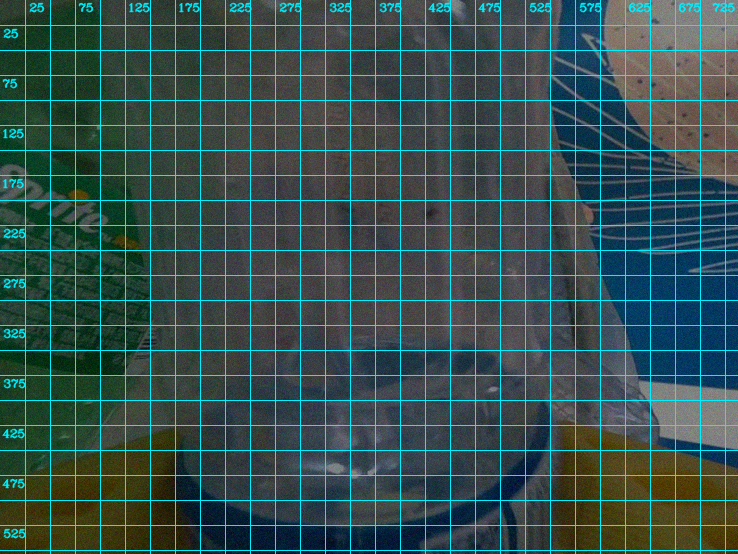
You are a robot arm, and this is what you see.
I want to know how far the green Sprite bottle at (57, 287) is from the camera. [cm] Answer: About 7.3 centimeters.
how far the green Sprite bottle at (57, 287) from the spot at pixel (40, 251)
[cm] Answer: About 0.6 centimeters.
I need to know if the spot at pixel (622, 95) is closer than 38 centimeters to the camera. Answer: Yes.
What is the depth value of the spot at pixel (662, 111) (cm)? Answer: About 22.7 centimeters.
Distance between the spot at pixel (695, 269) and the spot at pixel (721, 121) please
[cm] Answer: About 11.6 centimeters.
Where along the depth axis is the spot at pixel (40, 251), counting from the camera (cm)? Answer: About 7.0 centimeters.
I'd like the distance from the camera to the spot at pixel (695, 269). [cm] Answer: About 29.9 centimeters.
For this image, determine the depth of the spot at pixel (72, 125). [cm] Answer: About 7.6 centimeters.
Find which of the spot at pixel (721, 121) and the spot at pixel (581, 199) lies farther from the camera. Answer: The spot at pixel (581, 199).
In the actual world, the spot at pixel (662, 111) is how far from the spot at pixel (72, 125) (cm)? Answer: About 25.6 centimeters.
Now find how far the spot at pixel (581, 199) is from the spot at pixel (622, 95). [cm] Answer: About 7.6 centimeters.
